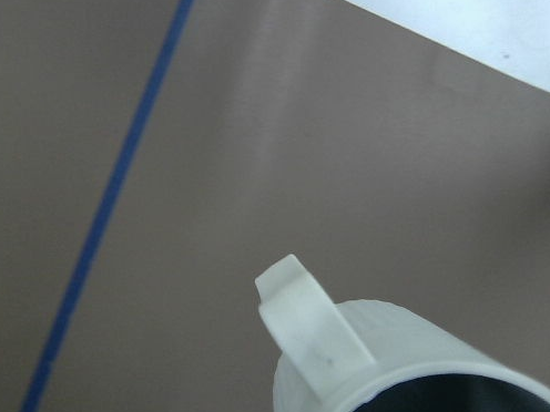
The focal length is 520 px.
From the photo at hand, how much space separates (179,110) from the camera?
376 mm

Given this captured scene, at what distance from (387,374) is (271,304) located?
0.128 ft

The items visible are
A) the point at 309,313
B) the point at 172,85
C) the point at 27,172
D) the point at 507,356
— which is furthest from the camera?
the point at 507,356

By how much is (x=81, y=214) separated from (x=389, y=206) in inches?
9.06

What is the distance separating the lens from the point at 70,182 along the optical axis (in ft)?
1.170

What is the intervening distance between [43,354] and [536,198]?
395 millimetres

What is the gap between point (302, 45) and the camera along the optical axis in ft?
1.310

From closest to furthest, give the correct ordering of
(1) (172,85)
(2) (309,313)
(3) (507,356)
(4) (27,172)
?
(2) (309,313) → (4) (27,172) → (1) (172,85) → (3) (507,356)

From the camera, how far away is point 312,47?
0.401m

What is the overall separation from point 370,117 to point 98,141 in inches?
8.18

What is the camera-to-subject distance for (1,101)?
1.148ft

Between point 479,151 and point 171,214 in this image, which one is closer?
point 171,214

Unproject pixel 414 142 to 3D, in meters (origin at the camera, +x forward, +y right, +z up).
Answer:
(0.414, 0.110, 0.051)

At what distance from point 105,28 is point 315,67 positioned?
0.160m

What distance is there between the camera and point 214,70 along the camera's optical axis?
383 mm

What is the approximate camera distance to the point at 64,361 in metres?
0.349

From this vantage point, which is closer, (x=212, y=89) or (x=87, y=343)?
(x=87, y=343)

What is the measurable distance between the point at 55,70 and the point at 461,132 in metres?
0.316

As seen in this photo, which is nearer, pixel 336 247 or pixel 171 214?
pixel 171 214

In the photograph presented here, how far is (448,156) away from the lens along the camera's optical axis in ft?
1.375

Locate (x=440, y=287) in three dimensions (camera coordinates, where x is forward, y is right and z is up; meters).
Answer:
(0.410, 0.129, -0.063)

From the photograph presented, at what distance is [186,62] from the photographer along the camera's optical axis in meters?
0.379

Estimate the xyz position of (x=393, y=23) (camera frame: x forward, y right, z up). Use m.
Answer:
(0.416, 0.095, 0.147)
